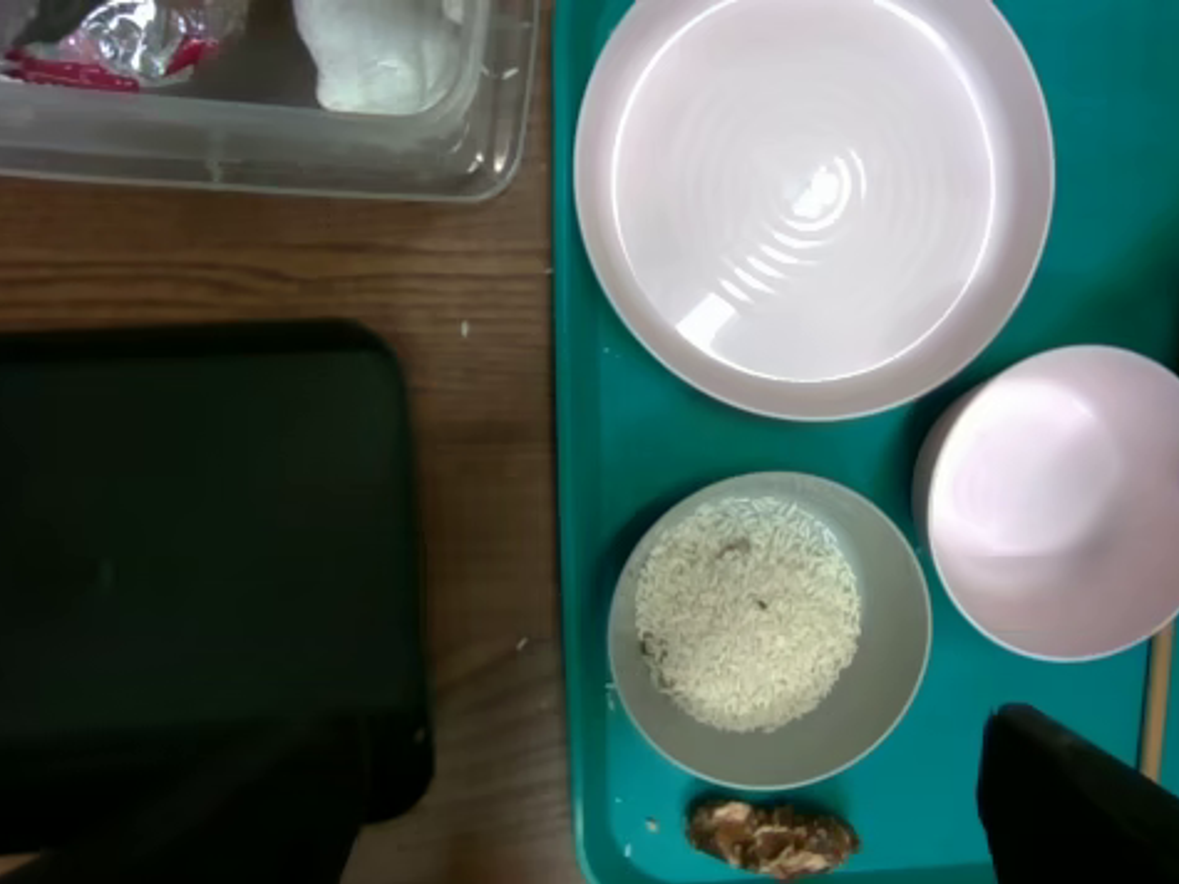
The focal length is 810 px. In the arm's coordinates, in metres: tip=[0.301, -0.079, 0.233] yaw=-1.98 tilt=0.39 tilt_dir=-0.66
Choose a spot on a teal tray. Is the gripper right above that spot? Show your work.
Teal tray: pixel (1167, 73)
Spot straight below the gripper: (617, 485)
Gap right in the image ≈ 0.230 m
Gap up in the image ≈ 0.174 m
Image right, in the arm's axes = (cos(yaw), sin(yaw)) = (cos(-1.98), sin(-1.98)) = (-0.398, -0.917)
Image up, in the arm's axes = (-sin(yaw), cos(yaw)) = (0.917, -0.398)
Move = gap right × image right + gap up × image up = 0.230 × (-0.398, -0.917) + 0.174 × (0.917, -0.398) = (0.068, -0.280) m
Goal = tip + move = (0.301, -0.079) + (0.068, -0.280) = (0.369, -0.359) m
Distance to move = √(0.068² + (-0.280)²) = 0.288 m
Lined up (within 0.02 m)? 0.288 ≥ 0.02, so no
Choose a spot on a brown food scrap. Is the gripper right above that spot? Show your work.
Brown food scrap: pixel (783, 843)
Spot straight below the gripper: (617, 485)
Gap right in the image ≈ 0.068 m
Gap up in the image ≈ -0.147 m
Image right, in the arm's axes = (cos(yaw), sin(yaw)) = (cos(-1.98), sin(-1.98)) = (-0.398, -0.917)
Image up, in the arm's axes = (-sin(yaw), cos(yaw)) = (0.917, -0.398)
Move = gap right × image right + gap up × image up = 0.068 × (-0.398, -0.917) + (-0.147) × (0.917, -0.398) = (-0.162, -0.004) m
Goal = tip + move = (0.301, -0.079) + (-0.162, -0.004) = (0.139, -0.083) m
Distance to move = √((-0.162)² + (-0.004)²) = 0.162 m
Lined up (within 0.02 m)? 0.162 ≥ 0.02, so no
